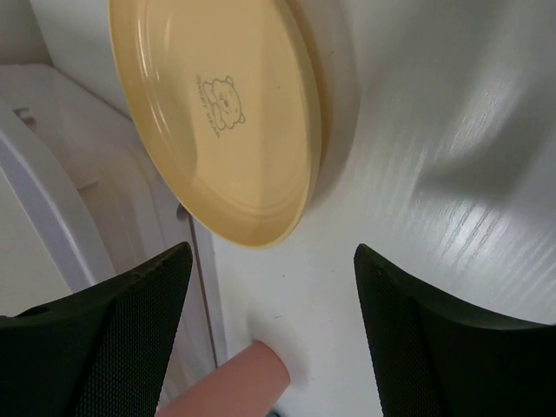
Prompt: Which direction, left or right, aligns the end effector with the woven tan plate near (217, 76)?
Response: left

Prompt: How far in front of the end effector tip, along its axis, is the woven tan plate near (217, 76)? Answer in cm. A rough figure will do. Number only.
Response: 13

